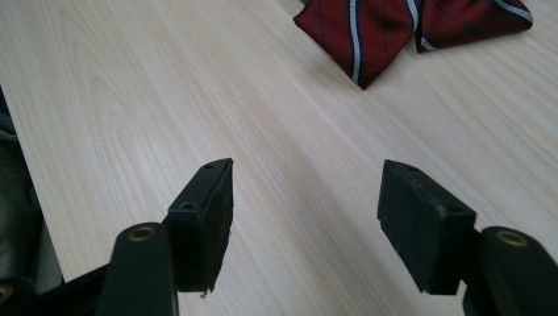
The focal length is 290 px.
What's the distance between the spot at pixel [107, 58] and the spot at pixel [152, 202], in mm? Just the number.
124
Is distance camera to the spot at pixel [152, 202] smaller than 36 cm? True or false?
True
